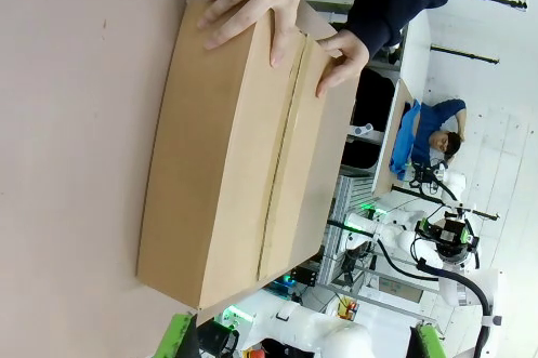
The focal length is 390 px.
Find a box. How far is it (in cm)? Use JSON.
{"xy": [239, 149], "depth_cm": 41.0}
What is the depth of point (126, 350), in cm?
49.2
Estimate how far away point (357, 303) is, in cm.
213.5
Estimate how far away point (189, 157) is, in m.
0.416
